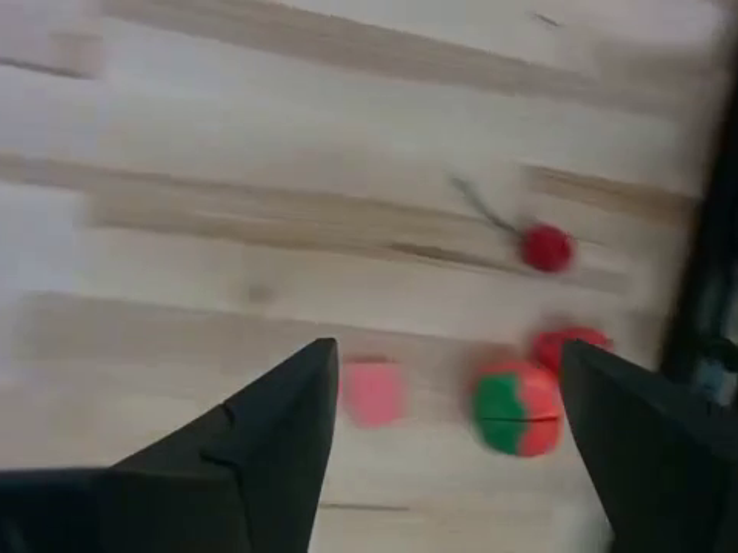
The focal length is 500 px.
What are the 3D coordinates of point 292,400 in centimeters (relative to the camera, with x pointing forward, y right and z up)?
(7.6, -1.1, -1.9)

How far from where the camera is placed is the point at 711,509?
0.192ft

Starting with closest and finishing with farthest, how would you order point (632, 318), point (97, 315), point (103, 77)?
point (103, 77), point (97, 315), point (632, 318)

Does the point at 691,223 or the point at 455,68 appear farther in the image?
the point at 691,223

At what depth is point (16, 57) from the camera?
0.20 metres

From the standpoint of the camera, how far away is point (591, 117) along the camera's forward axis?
0.22 metres

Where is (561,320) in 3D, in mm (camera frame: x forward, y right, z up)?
(244, 98, -22)

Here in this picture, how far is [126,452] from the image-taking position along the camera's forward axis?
238 mm

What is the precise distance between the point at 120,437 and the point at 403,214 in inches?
6.47

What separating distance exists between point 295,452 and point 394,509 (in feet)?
0.68

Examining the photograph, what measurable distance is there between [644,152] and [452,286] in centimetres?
11.4

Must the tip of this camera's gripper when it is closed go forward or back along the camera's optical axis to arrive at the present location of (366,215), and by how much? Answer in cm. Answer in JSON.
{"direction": "forward", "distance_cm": 11.6}

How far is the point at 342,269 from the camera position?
22.9 cm

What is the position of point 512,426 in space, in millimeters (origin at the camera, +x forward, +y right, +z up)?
(218, 65, -67)

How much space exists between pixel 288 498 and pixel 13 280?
0.652 feet

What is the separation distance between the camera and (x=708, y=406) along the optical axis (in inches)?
2.72

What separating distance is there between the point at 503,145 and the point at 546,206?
0.04m

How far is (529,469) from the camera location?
0.26 meters

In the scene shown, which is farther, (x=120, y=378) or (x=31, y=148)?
(x=120, y=378)

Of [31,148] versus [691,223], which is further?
[691,223]

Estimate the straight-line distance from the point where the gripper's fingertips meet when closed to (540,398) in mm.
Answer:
127

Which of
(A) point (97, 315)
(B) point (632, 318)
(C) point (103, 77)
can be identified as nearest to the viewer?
(C) point (103, 77)

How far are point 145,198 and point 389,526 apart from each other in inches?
7.83

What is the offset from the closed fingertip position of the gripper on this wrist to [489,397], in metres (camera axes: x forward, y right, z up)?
(0.117, 0.035, -0.037)

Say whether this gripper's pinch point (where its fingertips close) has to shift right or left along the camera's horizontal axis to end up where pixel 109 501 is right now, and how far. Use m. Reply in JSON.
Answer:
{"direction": "left", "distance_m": 0.038}

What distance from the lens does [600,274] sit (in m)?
0.24

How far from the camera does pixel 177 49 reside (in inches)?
8.00
